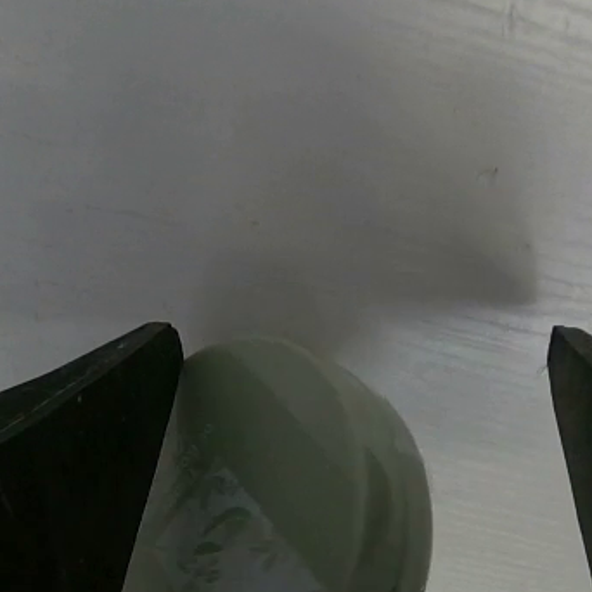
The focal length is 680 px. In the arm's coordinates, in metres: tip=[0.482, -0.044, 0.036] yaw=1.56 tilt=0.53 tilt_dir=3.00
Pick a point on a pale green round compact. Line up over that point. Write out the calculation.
Pale green round compact: pixel (281, 556)
Where the gripper would land: (360, 340)
Error right in the image ≈ -0.016 m
Error up in the image ≈ -0.021 m
Image right, in the arm's axes = (cos(yaw), sin(yaw)) = (cos(1.56), sin(1.56)) = (0.011, 1.000)
Image up, in the arm's axes = (-sin(yaw), cos(yaw)) = (-1.000, 0.011)
Move = error right × image right + error up × image up = -0.016 × (0.011, 1.000) + (-0.021) × (-1.000, 0.011) = (0.021, -0.016) m
New position = tip + move = (0.482, -0.044) + (0.021, -0.016) = (0.503, -0.060) m
Length of the move = √(0.021² + (-0.016)²) = 0.026 m
Lined up to begin with (within 0.02 m)? 0.026 ≥ 0.02, so no
